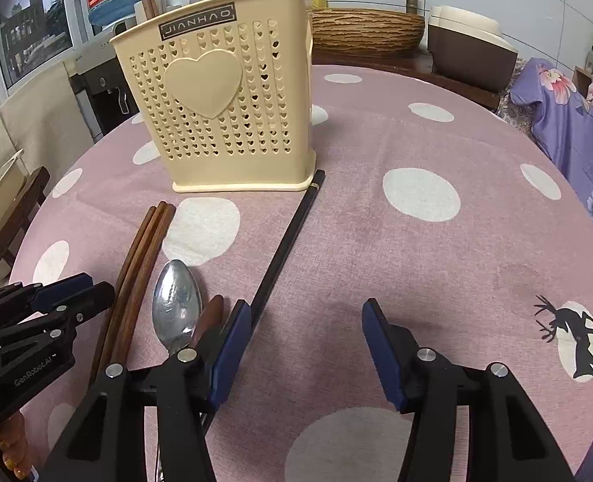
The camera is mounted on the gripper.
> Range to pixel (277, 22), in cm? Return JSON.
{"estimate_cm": 10.6}
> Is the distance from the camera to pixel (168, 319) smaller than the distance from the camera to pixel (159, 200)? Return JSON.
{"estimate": true}
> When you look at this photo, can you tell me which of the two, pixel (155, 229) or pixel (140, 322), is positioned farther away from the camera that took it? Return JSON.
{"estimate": "pixel (155, 229)"}
